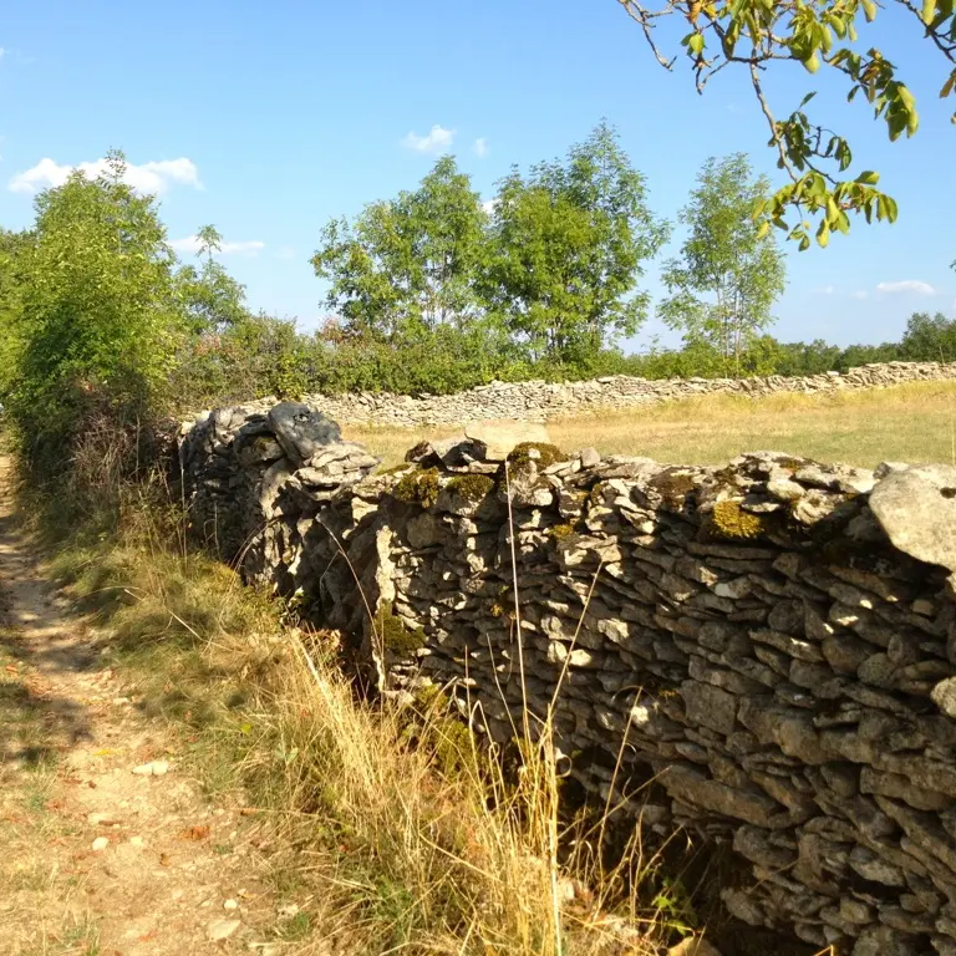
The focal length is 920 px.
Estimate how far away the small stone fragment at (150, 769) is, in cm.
596.1
